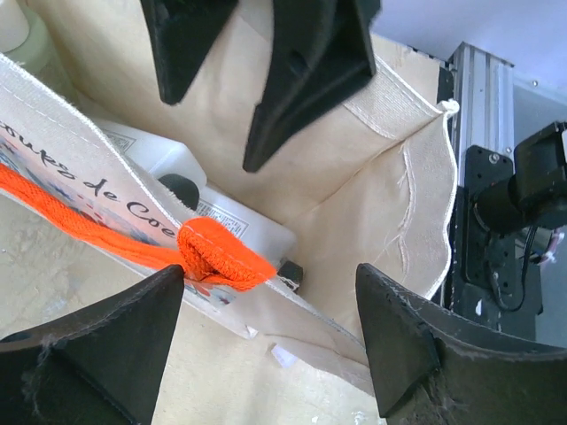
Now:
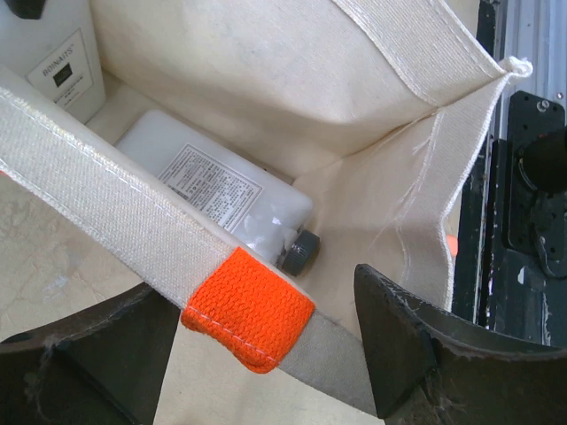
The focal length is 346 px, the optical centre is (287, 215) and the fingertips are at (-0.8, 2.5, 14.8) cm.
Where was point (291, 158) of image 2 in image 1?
[276, 203]
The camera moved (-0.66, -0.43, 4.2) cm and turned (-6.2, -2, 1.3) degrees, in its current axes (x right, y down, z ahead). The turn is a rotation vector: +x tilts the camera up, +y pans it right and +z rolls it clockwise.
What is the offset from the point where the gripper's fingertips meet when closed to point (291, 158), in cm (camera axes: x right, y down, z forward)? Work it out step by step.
In image 1: (276, 203)
Lens distortion: small
Corrected for the turn = (276, 203) rotated by (6.2, 2, -1.3) degrees = (287, 165)
Parallax in y = 165 - 158 = 7 px, too small to triangulate
Depth by eye ≈ 30.2 cm
Right of the camera = (x - centre x) · depth / focal length = (291 - 287) · 30.2 / 346 = 0.3 cm
Down from the camera = (y - centre y) · depth / focal length = (158 - 215) · 30.2 / 346 = -5.0 cm
From the fingertips = (right, down, depth) - fingertips = (0.3, -5.0, 30.2) - (-0.8, 2.5, 14.8) = (1.1, -7.5, 15.4) cm
Would closing now pinch that exact spot? no
